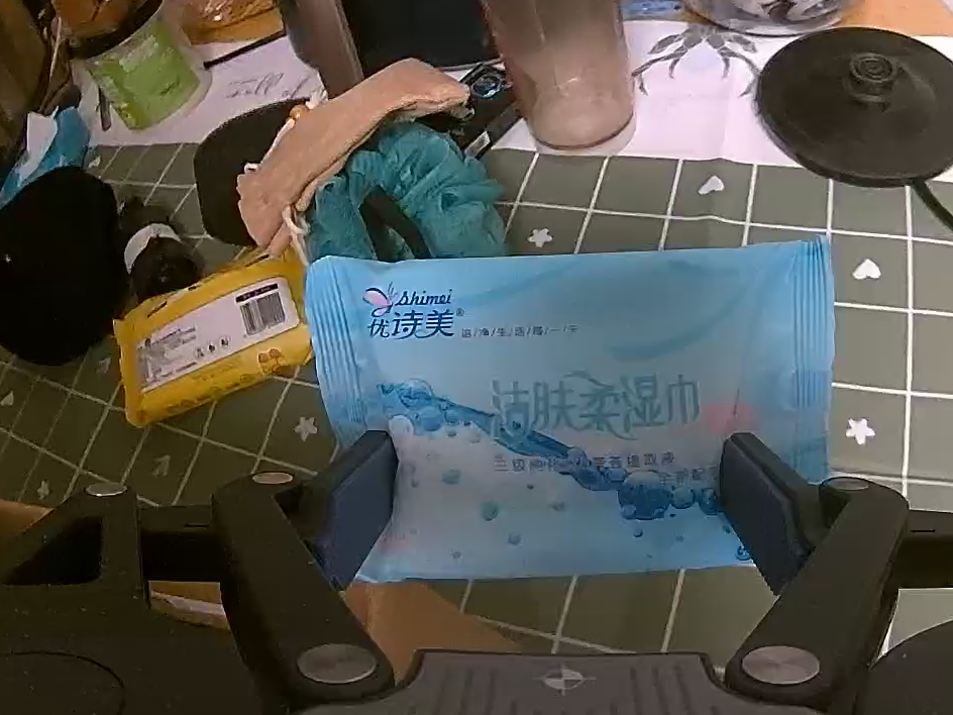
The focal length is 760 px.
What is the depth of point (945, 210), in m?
0.383
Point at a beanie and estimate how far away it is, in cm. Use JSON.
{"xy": [53, 263], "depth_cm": 42.2}
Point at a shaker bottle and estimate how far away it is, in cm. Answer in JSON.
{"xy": [552, 10], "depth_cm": 37.8}
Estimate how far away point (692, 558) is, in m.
0.148
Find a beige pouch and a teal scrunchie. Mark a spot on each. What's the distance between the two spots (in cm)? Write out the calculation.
Beige pouch: at (350, 141), depth ≈ 32.4 cm
Teal scrunchie: at (421, 192), depth ≈ 35.0 cm
Gap across the image ≈ 3.4 cm
Depth gap = 35.0 - 32.4 = 2.6 cm
Straight-line distance = √(gap across the image² + depth gap²) = √(3.4² + 2.6²) = 4.3 cm
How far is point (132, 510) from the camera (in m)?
0.085
